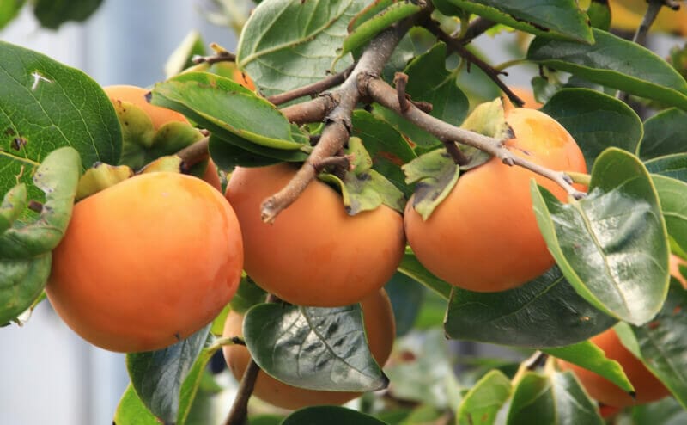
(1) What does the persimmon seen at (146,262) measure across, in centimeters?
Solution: ~7.6cm
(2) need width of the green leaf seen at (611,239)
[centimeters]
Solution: ~4.4cm
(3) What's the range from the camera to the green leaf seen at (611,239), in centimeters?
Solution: ~53.0cm
